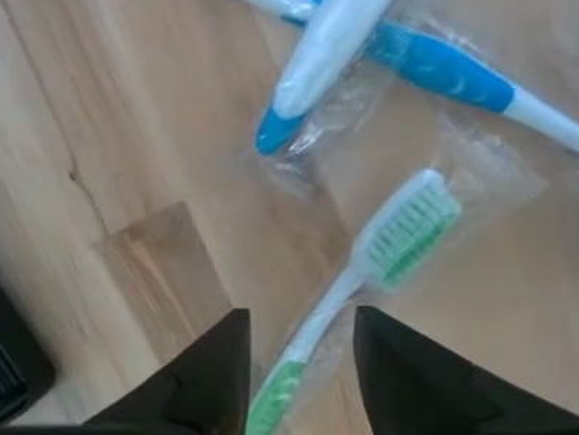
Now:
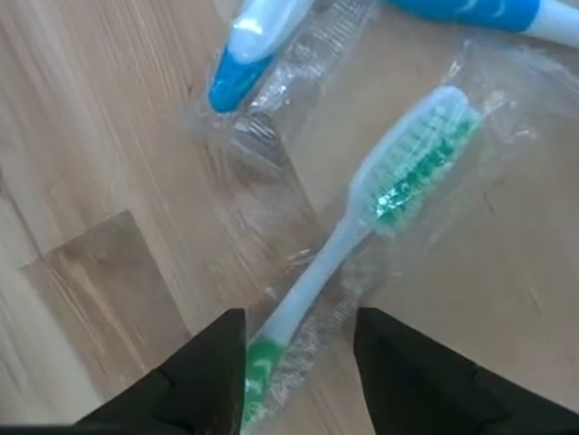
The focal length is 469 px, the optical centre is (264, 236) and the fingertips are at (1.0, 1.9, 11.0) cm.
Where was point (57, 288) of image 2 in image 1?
[121, 262]
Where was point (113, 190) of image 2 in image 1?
[171, 184]
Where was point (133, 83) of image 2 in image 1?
[193, 98]
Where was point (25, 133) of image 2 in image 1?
[97, 130]
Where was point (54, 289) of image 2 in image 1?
[118, 263]
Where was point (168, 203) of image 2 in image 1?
[218, 201]
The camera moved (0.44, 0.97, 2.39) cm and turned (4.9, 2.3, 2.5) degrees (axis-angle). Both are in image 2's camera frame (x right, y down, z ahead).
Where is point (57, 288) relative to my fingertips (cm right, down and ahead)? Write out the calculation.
Same point in image 1: (121, 262)
Lens distortion: small
Without the rotation = (121, 262) rotated by (-4.9, -2.3, -2.5) degrees = (101, 310)
Parallax in x = 101 - 57 = 44 px
Pixels from centre = 101 - 264 = -163 px
Depth = (focal length * move right - pixels from centre * move ahead) / parallax = (469 * 0.44 - (-163) * 2.39) / 44 = (206.36 - (-389.57)) / 44 = 595.93 / 44 = 13.5 cm
Right of the camera = (x - centre x) * depth / focal length = (57 - 264) * 13.5 / 469 = -6.0 cm
Down from the camera = (y - centre y) * depth / focal length = (288 - 236) * 13.5 / 469 = 1.5 cm
Offset = (right, down, depth) - fingertips = (-6.0, 1.5, 13.5) - (1.0, 1.9, 11.0) = (-7.0, -0.4, 2.5) cm
Is that point where the fingertips would close? no
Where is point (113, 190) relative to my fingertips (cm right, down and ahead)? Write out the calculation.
Same point in image 1: (171, 184)
Lens distortion: small
Without the rotation = (171, 184) rotated by (-4.9, -2.3, -2.5) degrees = (151, 229)
Parallax in y = 229 - 190 = 39 px
Pixels from centre = 229 - 236 = -7 px
Depth = (focal length * move down - pixels from centre * move ahead) / parallax = (469 * 0.97 - (-7) * 2.39) / 39 = (454.93 - (-16.73)) / 39 = 471.66 / 39 = 12.1 cm
Right of the camera = (x - centre x) * depth / focal length = (113 - 264) * 12.1 / 469 = -3.9 cm
Down from the camera = (y - centre y) * depth / focal length = (190 - 236) * 12.1 / 469 = -1.2 cm
Offset = (right, down, depth) - fingertips = (-3.9, -1.2, 12.1) - (1.0, 1.9, 11.0) = (-4.9, -3.1, 1.1) cm
Is that point where the fingertips would close? no
